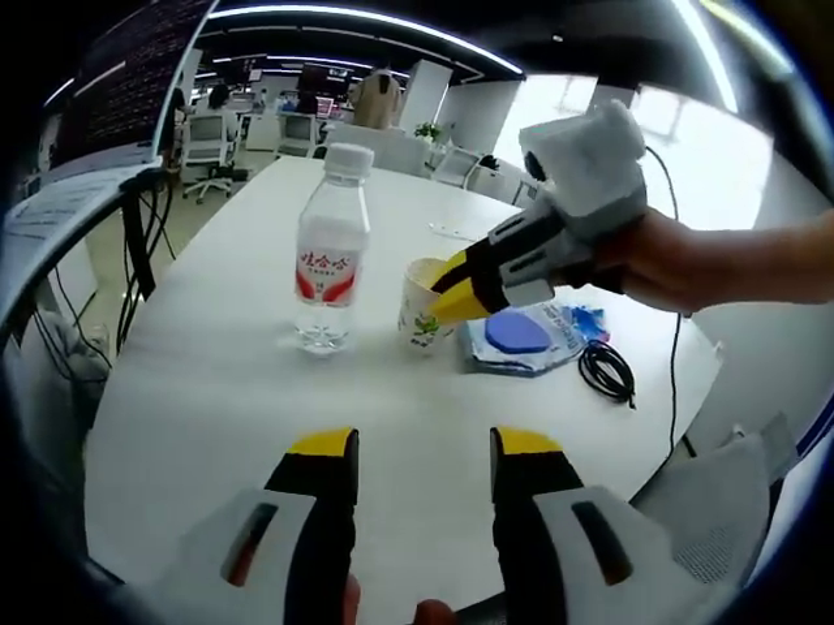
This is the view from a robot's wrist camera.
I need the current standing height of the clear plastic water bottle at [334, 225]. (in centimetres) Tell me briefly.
It stands 17.0 centimetres high.
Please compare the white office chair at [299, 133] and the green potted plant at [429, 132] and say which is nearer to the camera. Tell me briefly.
It looks like the white office chair is nearer.
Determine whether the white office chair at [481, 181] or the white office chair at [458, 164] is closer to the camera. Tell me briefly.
The white office chair at [458, 164] is closer to the camera.
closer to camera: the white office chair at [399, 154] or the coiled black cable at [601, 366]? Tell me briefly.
The coiled black cable, I think.
